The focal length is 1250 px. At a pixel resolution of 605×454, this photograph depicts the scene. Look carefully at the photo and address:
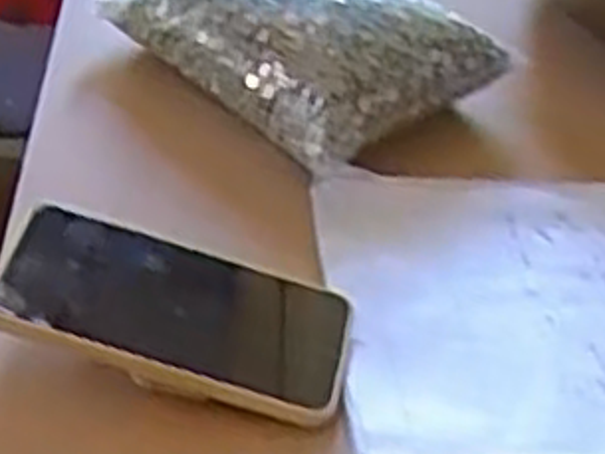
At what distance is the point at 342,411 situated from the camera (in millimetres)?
549

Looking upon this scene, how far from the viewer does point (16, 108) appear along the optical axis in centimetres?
172.8

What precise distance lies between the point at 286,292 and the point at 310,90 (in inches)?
4.78

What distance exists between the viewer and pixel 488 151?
0.746m

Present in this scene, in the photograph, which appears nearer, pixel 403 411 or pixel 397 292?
pixel 403 411

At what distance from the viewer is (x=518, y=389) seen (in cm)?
57.7

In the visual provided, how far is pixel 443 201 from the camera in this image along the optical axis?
2.180ft

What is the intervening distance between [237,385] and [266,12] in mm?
241

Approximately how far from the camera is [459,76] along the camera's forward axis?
0.719m

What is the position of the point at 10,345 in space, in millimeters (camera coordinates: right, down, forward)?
(-126, 51, 541)

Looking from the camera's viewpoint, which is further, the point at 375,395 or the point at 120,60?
the point at 120,60

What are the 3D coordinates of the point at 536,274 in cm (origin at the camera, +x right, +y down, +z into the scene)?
(12.0, 2.4, 63.8)

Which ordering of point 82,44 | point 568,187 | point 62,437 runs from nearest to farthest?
point 62,437
point 568,187
point 82,44

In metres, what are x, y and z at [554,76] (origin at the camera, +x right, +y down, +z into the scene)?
(0.176, -0.106, 0.873)

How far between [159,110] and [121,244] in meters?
0.154

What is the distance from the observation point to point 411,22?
2.267ft

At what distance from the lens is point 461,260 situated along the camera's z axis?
645mm

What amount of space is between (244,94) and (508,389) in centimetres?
22.4

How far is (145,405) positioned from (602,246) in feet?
0.852

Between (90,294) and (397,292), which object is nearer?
(90,294)

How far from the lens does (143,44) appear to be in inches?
28.90

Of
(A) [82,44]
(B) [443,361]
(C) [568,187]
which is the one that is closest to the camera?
(B) [443,361]

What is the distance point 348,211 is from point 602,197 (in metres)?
0.140
